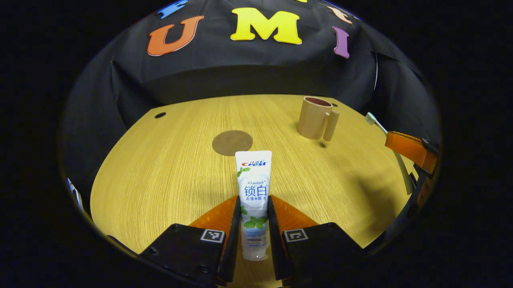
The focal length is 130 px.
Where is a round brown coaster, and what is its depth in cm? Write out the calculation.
Pixel: (232, 141)
Edge pixels: (212, 143), (252, 143)
Apparent size = 252 − 212 = 40 px
Real size ≈ 10.0 cm
Distance = focal length × real size / apparent size = 130 × 10.0 / 40 = 32.5 cm
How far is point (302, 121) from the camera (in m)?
0.318
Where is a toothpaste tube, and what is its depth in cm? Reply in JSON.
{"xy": [251, 160], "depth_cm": 11.8}
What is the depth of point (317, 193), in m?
0.199
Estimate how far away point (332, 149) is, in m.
0.297
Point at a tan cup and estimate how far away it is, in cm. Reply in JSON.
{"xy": [319, 116], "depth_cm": 27.0}
